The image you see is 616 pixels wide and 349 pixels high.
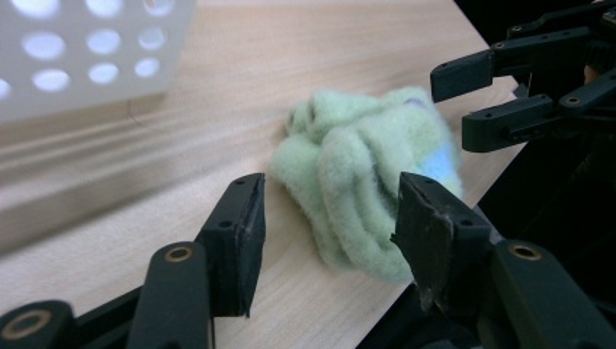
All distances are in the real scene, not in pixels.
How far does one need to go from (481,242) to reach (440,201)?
0.015 metres

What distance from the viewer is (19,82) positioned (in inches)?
3.63

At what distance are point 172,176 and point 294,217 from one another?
0.057m

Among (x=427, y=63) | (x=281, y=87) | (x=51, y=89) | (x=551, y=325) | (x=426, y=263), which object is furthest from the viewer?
(x=427, y=63)

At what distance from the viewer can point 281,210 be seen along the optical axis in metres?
0.147

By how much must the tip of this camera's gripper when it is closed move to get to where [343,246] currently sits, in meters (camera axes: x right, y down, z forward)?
(0.005, 0.023, 0.020)

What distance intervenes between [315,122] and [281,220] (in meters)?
0.048

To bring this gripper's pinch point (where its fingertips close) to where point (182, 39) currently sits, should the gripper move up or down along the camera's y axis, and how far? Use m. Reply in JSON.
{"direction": "up", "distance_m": 0.056}

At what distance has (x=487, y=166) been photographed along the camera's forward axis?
0.872 ft

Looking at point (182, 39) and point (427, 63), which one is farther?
point (427, 63)

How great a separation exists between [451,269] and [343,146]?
0.069 metres

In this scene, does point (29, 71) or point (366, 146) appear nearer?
point (29, 71)

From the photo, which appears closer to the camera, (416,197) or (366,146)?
(416,197)

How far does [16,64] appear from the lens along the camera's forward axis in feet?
0.284

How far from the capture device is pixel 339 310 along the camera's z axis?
0.459ft

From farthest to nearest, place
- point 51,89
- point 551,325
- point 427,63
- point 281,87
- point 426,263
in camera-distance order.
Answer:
point 427,63 → point 281,87 → point 51,89 → point 426,263 → point 551,325

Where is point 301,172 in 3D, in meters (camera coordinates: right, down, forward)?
(-0.003, -0.001, 0.140)

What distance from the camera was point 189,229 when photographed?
12.3 cm

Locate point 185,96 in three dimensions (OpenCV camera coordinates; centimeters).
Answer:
(-5.7, -3.6, 14.7)

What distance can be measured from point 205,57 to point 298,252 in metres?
0.110

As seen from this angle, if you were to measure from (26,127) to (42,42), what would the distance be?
4.1 cm

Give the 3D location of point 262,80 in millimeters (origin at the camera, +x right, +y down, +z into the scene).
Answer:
(-26, -53, 177)

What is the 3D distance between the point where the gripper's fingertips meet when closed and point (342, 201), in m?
0.017

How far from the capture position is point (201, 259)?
0.208ft

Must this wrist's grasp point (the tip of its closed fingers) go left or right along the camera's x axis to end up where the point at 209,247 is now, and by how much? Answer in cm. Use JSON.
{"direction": "left", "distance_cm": 3.1}

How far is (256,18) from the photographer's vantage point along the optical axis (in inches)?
7.79

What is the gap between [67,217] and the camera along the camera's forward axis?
0.342ft
